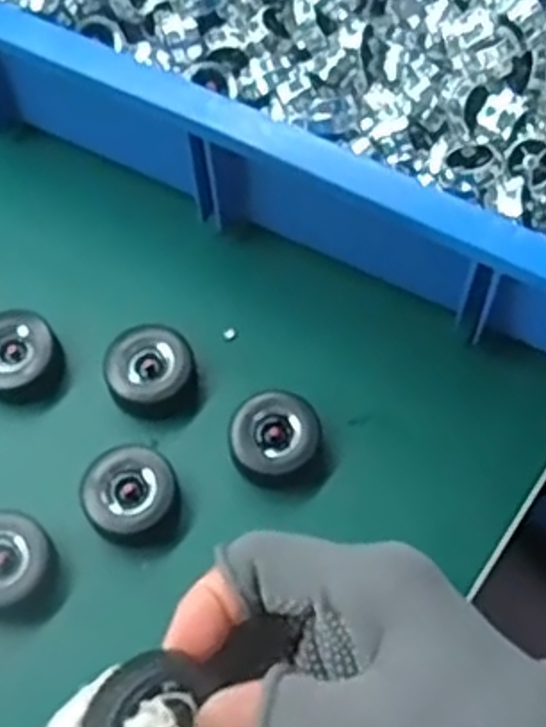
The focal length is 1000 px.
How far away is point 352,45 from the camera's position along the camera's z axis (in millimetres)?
421

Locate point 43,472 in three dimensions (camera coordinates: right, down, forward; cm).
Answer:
(-9.6, 4.5, 43.1)

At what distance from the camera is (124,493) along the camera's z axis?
408mm

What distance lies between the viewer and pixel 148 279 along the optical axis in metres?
0.466

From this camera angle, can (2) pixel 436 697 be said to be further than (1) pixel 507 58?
No

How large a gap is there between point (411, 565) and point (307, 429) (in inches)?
3.89

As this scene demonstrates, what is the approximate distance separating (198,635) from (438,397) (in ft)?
0.539

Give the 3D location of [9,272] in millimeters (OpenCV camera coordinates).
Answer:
(-121, -43, 470)

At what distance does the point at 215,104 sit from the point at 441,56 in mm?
100

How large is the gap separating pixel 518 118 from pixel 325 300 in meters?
0.118

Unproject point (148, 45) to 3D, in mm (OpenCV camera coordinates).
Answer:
(-54, -140, 438)

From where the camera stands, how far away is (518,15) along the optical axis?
1.332 feet

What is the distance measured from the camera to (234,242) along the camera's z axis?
1.534 ft

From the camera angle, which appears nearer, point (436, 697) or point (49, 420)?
point (436, 697)

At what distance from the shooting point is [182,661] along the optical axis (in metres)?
0.312

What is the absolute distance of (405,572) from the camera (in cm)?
32.7

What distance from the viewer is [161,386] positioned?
42.4 centimetres

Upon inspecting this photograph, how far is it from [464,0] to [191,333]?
0.193 meters

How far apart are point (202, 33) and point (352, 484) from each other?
0.666ft

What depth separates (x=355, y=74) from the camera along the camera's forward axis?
413 mm
